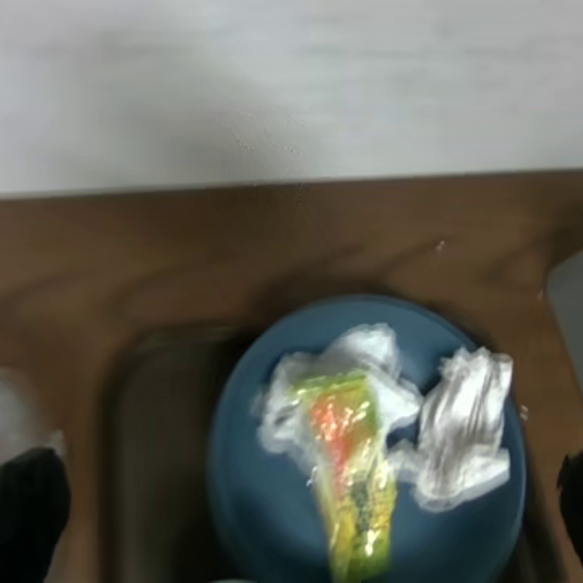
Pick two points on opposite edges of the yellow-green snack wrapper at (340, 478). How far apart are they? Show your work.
Actual size: about 5.0 cm
Edges: (312, 484), (388, 468)
Size in pixels = sqrt((388 - 312)^2 + (484 - 468)^2) = 78 px
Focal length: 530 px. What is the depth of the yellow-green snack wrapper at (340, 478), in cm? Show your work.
Distance from the camera = focal length * actual size / size in pixels = 530 * 5.0 / 78 = 34.0 cm
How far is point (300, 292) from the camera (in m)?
0.419
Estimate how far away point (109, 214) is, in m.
0.419
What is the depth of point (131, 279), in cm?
40.0
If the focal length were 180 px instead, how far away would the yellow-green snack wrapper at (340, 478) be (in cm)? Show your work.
Distance from the camera = focal length * actual size / size in pixels = 180 * 5.0 / 78 = 11.5 cm
